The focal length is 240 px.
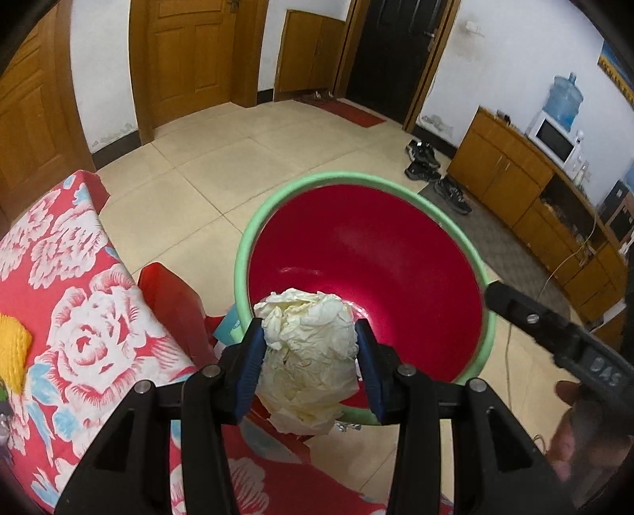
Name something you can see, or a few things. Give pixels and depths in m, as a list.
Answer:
- green-rimmed red basin (253,245): 0.200 m
- crumpled cream paper wad (307,348): 0.100 m

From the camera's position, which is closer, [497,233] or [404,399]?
[404,399]

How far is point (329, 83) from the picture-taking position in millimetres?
1995

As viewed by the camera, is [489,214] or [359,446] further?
[489,214]

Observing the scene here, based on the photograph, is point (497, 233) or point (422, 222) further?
point (497, 233)

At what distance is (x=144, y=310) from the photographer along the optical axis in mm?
123

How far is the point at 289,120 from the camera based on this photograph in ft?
5.113

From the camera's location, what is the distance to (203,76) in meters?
1.321

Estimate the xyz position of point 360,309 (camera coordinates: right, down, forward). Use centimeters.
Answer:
(8.3, 8.5, 42.5)

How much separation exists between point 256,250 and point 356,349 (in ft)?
0.433

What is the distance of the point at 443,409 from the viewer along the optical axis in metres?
0.061

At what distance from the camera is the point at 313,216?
0.274m

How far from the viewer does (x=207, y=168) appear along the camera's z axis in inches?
42.88

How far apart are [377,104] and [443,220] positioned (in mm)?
2371

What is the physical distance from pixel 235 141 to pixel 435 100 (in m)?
1.616

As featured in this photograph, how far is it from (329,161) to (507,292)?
1313mm

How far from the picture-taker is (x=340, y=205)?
10.86 inches

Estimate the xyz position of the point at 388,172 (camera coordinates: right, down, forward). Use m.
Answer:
(0.438, -0.527, 1.322)
